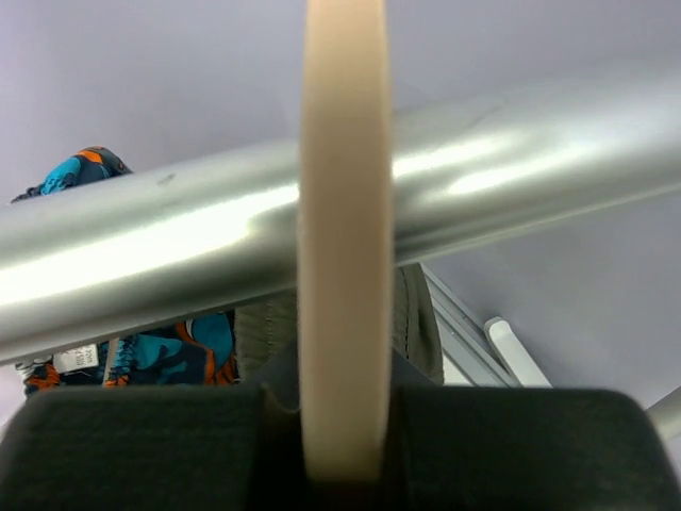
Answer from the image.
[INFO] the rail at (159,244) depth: 8.7 cm
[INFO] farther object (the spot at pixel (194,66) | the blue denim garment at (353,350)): not in frame
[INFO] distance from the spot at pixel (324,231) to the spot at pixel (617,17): 28.4 cm
